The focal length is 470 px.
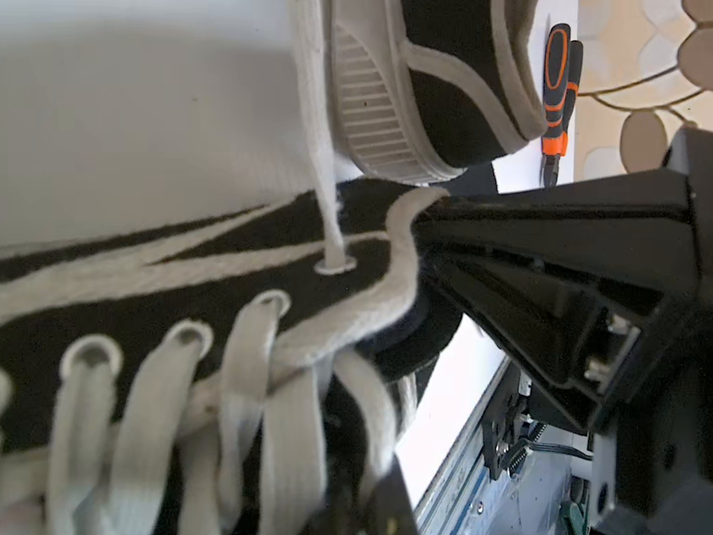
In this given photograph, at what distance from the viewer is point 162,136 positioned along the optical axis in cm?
13.6

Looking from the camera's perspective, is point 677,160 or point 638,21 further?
point 638,21

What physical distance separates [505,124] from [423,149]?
33mm

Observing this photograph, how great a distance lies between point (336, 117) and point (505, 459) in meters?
0.376

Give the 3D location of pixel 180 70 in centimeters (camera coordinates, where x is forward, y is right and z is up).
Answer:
(13.7, -5.4, 5.6)

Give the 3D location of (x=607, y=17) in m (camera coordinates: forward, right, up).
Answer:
(0.572, 0.328, 0.306)

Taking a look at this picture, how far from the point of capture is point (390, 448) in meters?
0.093

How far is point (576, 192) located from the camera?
12.9 cm

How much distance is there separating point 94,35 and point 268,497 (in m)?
0.111

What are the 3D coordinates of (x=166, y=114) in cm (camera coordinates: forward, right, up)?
(13.6, -5.7, 4.3)

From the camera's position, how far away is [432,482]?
1.153 ft

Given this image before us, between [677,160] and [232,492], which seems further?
[677,160]

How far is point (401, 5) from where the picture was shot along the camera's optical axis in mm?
159

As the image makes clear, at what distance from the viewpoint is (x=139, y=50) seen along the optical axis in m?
0.125

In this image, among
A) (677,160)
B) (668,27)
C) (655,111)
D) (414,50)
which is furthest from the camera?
(655,111)

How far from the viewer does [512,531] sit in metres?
0.540

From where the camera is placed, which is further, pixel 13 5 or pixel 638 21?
pixel 638 21

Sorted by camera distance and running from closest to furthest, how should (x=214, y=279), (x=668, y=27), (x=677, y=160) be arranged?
1. (x=214, y=279)
2. (x=677, y=160)
3. (x=668, y=27)

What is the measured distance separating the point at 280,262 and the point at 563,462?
2.547 ft

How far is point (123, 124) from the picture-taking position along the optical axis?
12.6cm

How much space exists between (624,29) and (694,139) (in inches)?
21.74

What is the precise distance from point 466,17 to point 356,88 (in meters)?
0.052

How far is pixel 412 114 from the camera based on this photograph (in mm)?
178
